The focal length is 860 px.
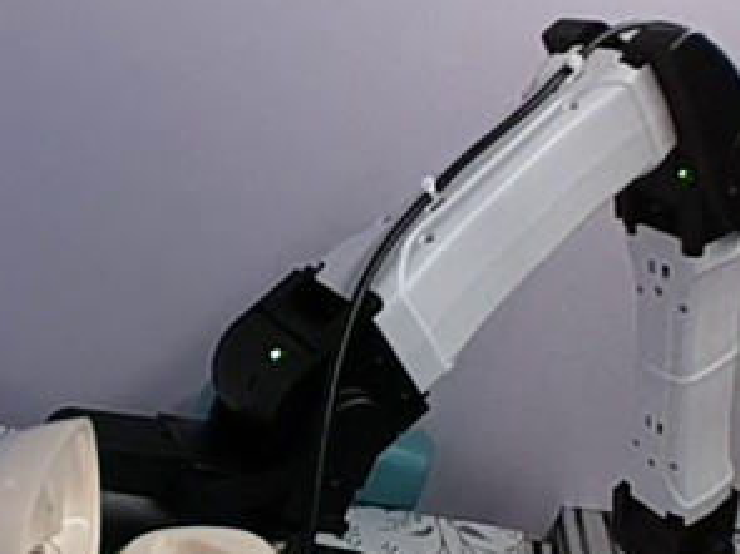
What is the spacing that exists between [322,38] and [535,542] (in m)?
0.484

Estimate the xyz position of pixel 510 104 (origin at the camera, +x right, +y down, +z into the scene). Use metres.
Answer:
(0.123, -0.147, 0.723)

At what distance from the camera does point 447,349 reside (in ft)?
1.173

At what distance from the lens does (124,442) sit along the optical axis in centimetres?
31.2

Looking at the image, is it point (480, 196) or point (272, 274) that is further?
point (272, 274)

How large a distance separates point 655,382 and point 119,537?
0.330 m

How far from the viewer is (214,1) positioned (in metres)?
0.726

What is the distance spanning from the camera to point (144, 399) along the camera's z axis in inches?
32.43

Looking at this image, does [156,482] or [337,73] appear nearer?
[156,482]

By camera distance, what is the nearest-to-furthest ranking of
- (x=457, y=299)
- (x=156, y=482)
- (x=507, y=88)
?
(x=156, y=482)
(x=457, y=299)
(x=507, y=88)

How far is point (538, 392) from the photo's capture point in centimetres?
78.7

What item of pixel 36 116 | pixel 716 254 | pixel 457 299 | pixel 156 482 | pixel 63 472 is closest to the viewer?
pixel 63 472

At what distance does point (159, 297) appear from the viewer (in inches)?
31.39

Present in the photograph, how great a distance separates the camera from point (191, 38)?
2.417ft

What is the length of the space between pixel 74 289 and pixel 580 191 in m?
0.576

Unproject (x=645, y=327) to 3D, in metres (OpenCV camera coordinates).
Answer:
(0.163, 0.028, 0.487)

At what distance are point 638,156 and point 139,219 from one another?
20.45 inches

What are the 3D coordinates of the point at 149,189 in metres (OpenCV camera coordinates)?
(-0.204, -0.083, 0.773)

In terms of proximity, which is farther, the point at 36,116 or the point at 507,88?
the point at 36,116

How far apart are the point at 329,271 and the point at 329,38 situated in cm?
41.4

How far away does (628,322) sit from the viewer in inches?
30.09

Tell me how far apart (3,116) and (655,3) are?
0.615 metres

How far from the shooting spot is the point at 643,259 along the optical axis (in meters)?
0.472
